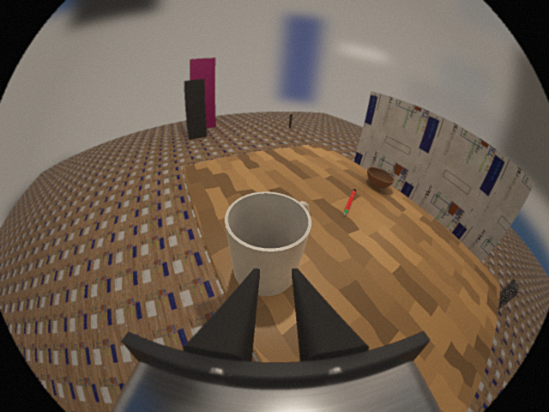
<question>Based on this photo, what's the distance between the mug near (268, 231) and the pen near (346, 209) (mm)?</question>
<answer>179</answer>
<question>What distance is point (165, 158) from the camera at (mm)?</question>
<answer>1963</answer>
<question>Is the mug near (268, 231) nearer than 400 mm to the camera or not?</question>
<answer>yes</answer>
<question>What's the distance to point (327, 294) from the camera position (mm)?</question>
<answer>213</answer>
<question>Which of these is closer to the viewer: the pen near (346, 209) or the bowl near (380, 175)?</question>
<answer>pen</answer>
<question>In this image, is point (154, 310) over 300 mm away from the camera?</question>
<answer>yes</answer>
